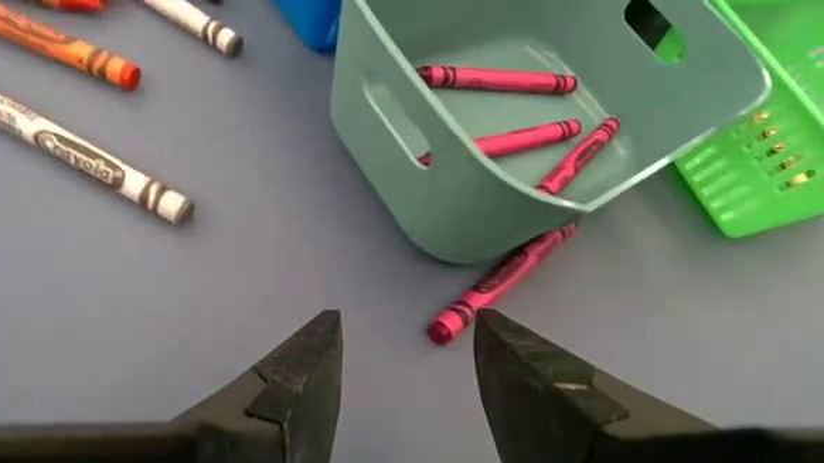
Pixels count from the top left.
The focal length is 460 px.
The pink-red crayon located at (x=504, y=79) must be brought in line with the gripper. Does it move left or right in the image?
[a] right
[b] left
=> [b] left
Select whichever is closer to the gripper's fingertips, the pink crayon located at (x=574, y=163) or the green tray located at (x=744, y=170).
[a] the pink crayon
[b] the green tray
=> [a] the pink crayon
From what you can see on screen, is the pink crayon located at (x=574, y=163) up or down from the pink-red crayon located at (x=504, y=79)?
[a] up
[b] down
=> [b] down
